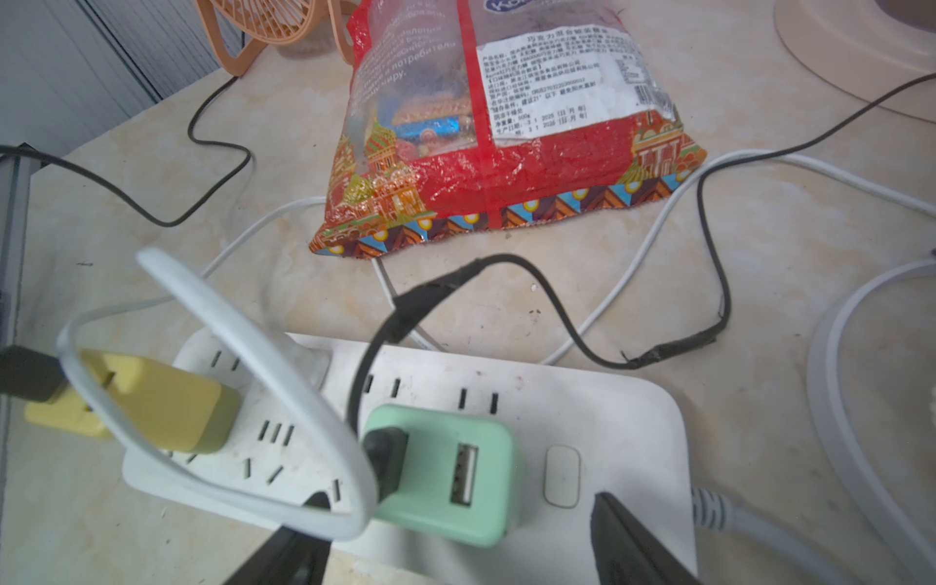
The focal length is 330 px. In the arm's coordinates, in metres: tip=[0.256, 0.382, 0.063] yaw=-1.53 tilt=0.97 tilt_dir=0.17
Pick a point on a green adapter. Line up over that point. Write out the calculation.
Green adapter: at (456, 496)
Spot straight below the gripper: (465, 493)
Error right in the image ≈ 0.002 m
Error up in the image ≈ -0.001 m
Image right, in the arm's axes = (cos(yaw), sin(yaw)) = (cos(-1.53), sin(-1.53)) = (0.041, -0.999)
Image up, in the arm's axes = (-sin(yaw), cos(yaw)) = (0.999, 0.041)
Move = error right · image right + error up · image up = 0.002 · (0.041, -0.999) + (-0.001) · (0.999, 0.041) = (-0.001, -0.002) m
New position = tip + move = (0.256, 0.382) + (-0.001, -0.002) = (0.255, 0.380) m
Distance to move = √((-0.001)² + (-0.002)²) = 0.002 m
Lined up already (within 0.02 m)? 0.002 < 0.02, so yes
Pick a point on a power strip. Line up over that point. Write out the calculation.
Power strip: at (609, 415)
Spot straight below the gripper: (465, 493)
Error right in the image ≈ 0.048 m
Error up in the image ≈ 0.023 m
Image right, in the arm's axes = (cos(yaw), sin(yaw)) = (cos(-1.53), sin(-1.53)) = (0.041, -0.999)
Image up, in the arm's axes = (-sin(yaw), cos(yaw)) = (0.999, 0.041)
Move = error right · image right + error up · image up = 0.048 · (0.041, -0.999) + 0.023 · (0.999, 0.041) = (0.025, -0.047) m
New position = tip + move = (0.256, 0.382) + (0.025, -0.047) = (0.281, 0.335) m
Distance to move = √(0.025² + (-0.047)²) = 0.053 m
Lined up already (within 0.02 m)? 0.053 ≥ 0.02, so no
